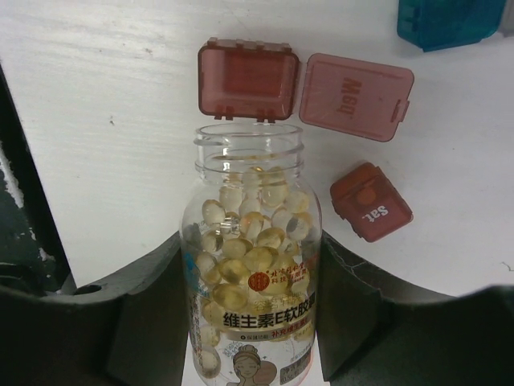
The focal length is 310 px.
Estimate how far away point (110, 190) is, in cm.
17.5
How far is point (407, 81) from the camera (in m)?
0.11
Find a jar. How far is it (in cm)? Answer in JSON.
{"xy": [250, 228], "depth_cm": 9.8}
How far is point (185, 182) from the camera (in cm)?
17.3
